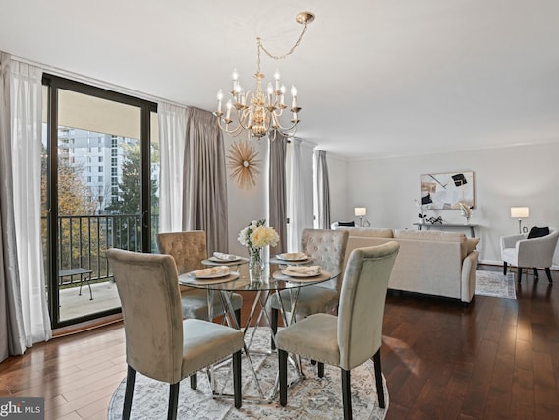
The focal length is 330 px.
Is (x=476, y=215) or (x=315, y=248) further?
(x=476, y=215)

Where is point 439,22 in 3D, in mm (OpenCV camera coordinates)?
(1089, -1275, 2213)

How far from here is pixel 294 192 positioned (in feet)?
19.9

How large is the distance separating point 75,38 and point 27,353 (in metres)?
2.50

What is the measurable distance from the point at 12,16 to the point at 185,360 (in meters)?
2.44

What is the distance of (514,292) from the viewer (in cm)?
438

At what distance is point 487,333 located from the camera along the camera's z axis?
3.01 m

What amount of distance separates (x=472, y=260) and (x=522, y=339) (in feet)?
3.73

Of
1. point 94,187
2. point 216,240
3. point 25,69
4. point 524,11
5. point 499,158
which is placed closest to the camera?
point 524,11

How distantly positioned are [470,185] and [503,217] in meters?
0.88

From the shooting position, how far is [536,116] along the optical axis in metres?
4.48

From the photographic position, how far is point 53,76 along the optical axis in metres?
3.12

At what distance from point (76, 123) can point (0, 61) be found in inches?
31.2

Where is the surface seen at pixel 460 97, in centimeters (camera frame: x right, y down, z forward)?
(208, -129, 374)

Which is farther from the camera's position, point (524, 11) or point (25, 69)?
point (25, 69)

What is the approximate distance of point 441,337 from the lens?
116 inches

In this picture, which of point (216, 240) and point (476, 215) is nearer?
point (216, 240)

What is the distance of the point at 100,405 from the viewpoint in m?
2.03

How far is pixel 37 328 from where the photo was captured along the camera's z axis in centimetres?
297

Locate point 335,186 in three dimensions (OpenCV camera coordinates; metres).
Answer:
(1.36, -0.57, 7.96)

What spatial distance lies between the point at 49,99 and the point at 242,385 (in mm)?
3021

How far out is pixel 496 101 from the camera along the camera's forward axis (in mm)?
3865

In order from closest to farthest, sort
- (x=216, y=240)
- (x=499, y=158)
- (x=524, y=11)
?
(x=524, y=11) → (x=216, y=240) → (x=499, y=158)
